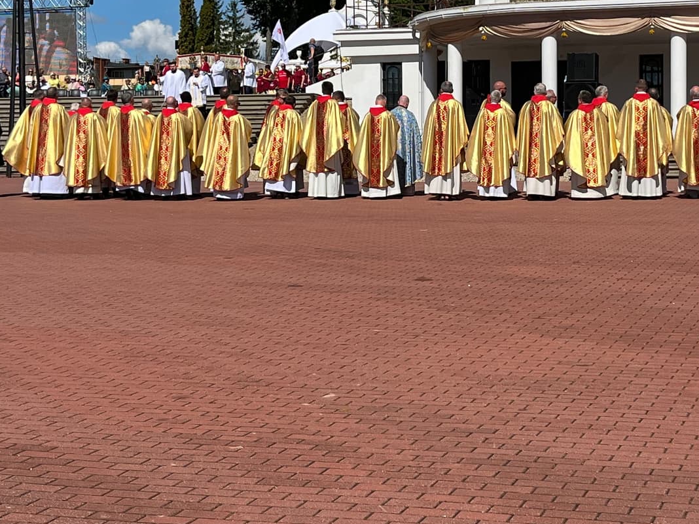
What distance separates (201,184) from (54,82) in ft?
72.7

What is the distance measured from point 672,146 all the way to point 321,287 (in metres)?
12.1

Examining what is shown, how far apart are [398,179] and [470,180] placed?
10.4ft

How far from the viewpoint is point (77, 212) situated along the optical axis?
74.0 feet

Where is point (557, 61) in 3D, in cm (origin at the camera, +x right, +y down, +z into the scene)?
(491, -475, 3385)

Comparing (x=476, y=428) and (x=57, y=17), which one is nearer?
(x=476, y=428)

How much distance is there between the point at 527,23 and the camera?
105ft

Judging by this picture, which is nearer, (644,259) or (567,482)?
(567,482)

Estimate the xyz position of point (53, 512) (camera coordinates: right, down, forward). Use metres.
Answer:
(-1.18, 1.00, 6.01)

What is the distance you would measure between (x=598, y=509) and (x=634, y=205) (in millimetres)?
16515

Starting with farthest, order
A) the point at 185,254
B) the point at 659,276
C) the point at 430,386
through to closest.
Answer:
1. the point at 185,254
2. the point at 659,276
3. the point at 430,386

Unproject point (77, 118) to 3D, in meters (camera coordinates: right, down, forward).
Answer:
(-4.78, -2.53, 25.87)

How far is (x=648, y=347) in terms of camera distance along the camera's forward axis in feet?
30.6

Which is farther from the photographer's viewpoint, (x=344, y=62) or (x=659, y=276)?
(x=344, y=62)

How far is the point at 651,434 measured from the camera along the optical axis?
710cm

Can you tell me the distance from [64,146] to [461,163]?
7210mm

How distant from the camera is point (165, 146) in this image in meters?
25.4

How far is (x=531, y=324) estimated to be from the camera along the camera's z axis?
33.7 ft

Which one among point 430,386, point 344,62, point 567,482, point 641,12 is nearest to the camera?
point 567,482

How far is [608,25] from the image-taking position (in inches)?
1238

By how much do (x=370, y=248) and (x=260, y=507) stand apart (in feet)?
31.8

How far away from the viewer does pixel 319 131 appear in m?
24.4

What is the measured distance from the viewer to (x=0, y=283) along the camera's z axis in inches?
517
